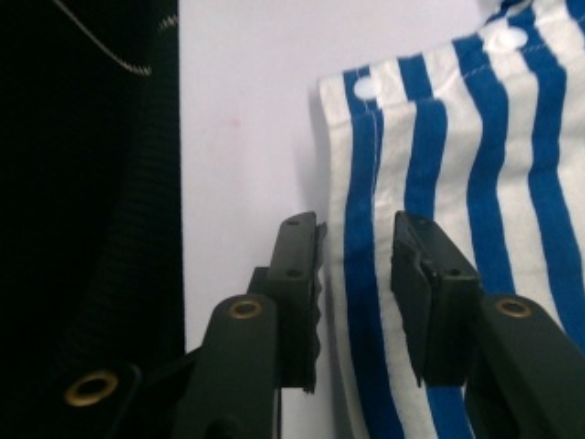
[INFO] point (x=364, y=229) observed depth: 101 millimeters
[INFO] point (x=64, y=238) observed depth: 153 millimeters
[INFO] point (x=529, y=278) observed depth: 94 millimeters
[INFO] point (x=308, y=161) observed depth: 130 millimeters
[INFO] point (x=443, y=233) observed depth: 85 millimeters
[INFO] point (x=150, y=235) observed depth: 144 millimeters
